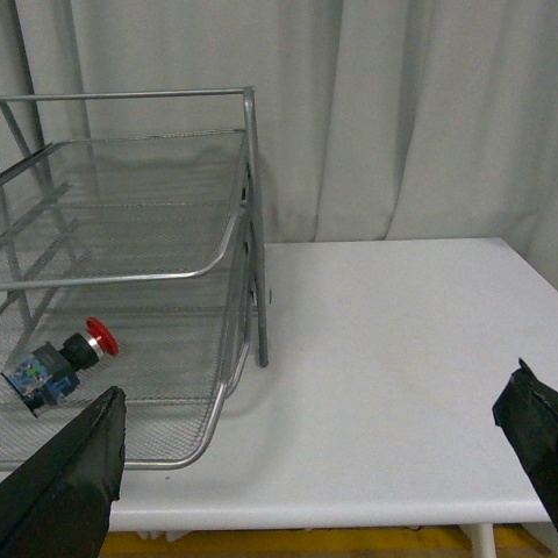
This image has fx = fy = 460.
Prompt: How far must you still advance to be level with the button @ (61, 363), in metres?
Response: 0.192 m.

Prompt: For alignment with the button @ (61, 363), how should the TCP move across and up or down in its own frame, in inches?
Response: Go 6.1 in to the left and 6.0 in down.

